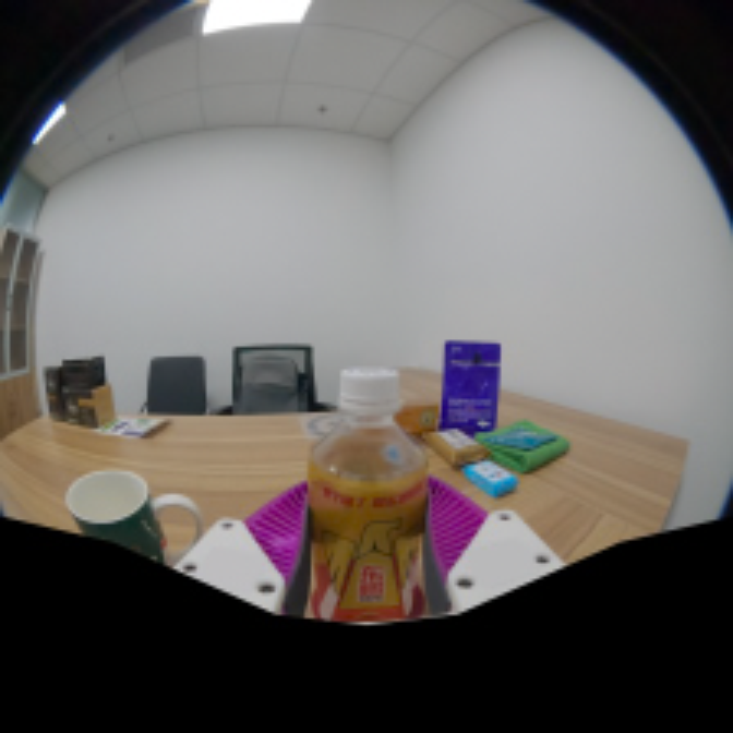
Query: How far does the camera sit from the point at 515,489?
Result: 32.8 cm.
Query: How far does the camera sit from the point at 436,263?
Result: 143.3 cm.
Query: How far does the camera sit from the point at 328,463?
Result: 10.7 cm.
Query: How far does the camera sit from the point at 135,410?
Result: 136.3 cm.
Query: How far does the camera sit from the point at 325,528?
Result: 10.6 cm.
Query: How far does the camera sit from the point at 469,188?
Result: 108.8 cm.
